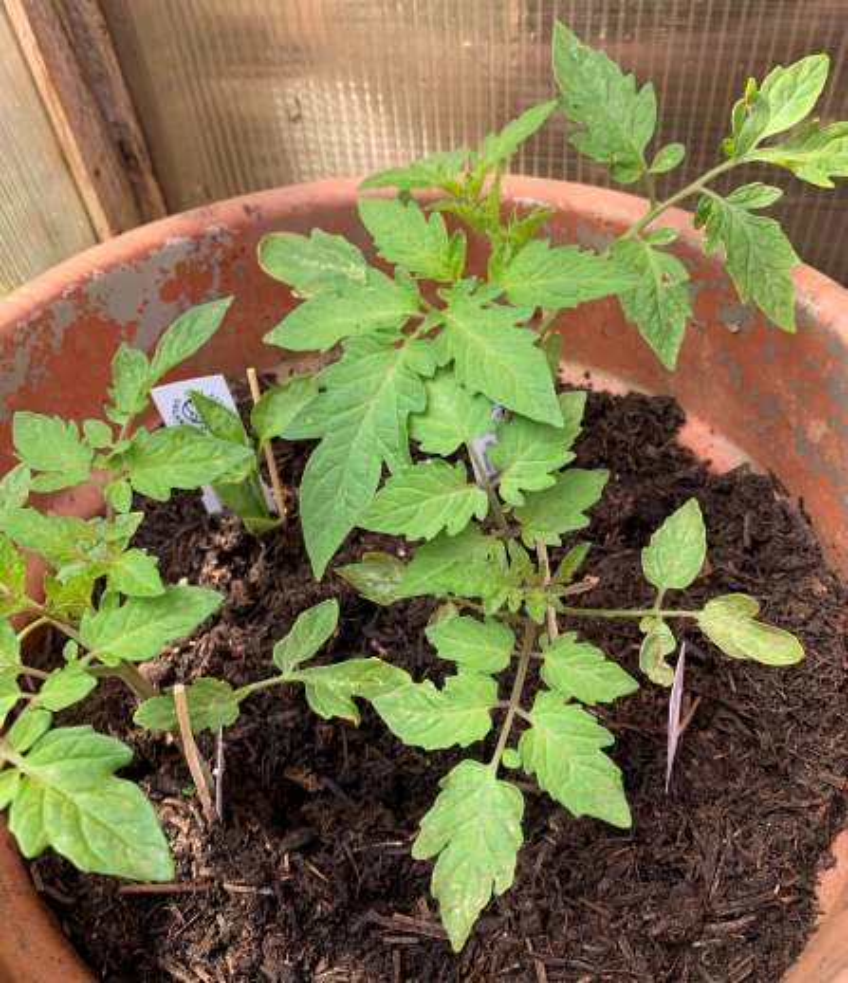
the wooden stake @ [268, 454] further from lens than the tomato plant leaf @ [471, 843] yep
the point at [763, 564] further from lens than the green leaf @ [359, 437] yep
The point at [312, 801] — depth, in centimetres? 48.5 centimetres
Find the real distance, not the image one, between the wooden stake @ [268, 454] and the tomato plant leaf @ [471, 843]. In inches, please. 7.5 inches
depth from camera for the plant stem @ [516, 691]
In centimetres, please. 43.9 centimetres
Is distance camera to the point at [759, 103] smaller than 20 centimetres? nope
